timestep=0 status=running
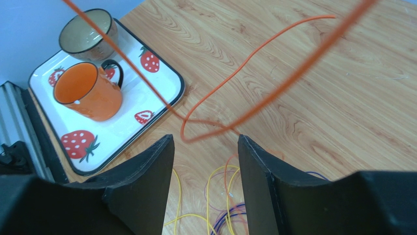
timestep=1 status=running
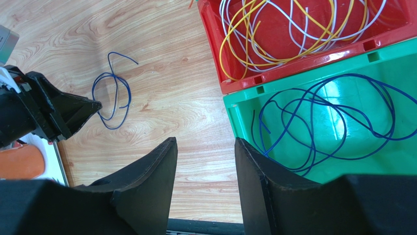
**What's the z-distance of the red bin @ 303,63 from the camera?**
Roughly 182 mm.

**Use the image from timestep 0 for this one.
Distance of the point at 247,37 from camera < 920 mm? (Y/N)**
Y.

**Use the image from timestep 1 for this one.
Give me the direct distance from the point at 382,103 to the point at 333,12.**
Roughly 110 mm.

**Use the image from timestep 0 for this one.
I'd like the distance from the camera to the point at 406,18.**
Roughly 387 mm.

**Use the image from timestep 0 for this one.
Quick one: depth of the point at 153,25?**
Roughly 524 mm.

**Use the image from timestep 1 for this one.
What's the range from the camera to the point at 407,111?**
Roughly 208 mm.

